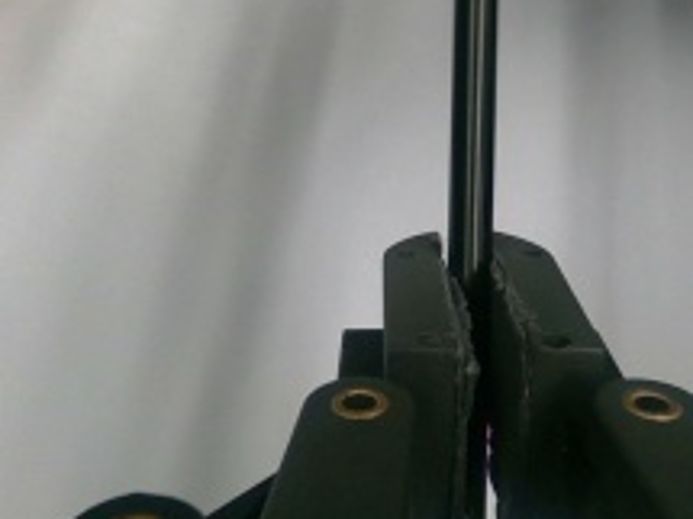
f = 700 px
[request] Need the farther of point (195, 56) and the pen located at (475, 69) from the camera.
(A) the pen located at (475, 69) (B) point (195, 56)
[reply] (B)
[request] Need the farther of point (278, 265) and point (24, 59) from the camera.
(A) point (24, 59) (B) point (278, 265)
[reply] (A)
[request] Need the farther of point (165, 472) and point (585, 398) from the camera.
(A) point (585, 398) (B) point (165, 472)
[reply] (B)
